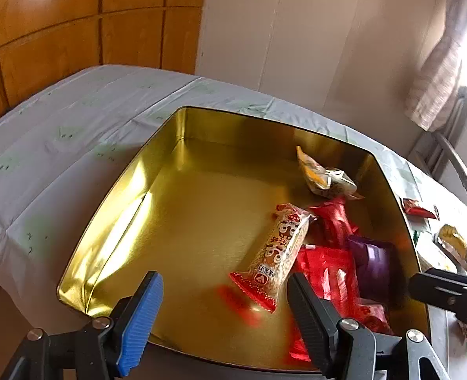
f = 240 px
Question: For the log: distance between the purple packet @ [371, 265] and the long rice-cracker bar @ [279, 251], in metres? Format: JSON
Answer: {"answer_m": 0.092}

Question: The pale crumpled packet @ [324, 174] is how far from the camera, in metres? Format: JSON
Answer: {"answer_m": 0.252}

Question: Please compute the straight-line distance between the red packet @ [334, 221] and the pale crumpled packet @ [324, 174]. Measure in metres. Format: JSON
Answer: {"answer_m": 0.052}

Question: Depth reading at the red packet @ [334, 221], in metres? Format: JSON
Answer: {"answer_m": 0.236}

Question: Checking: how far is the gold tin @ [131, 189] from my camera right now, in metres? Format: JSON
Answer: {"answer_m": 0.213}

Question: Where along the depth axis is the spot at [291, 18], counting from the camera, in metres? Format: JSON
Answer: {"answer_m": 1.015}

